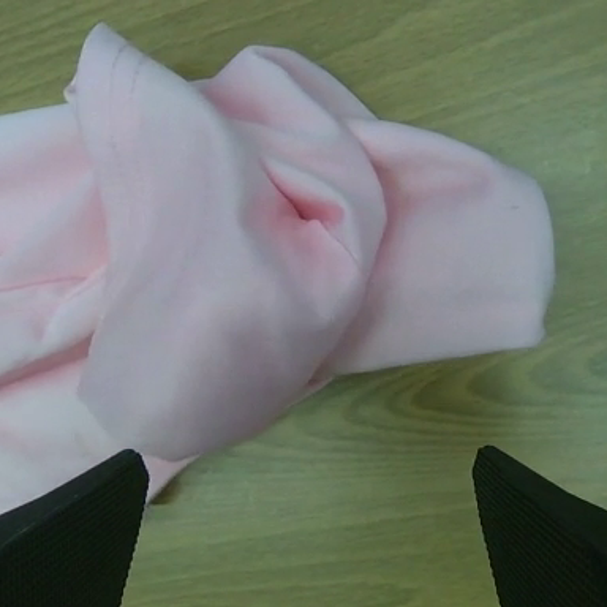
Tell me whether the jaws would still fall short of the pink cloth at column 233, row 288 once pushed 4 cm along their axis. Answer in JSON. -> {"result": true}
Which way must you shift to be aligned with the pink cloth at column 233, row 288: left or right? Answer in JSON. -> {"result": "left"}
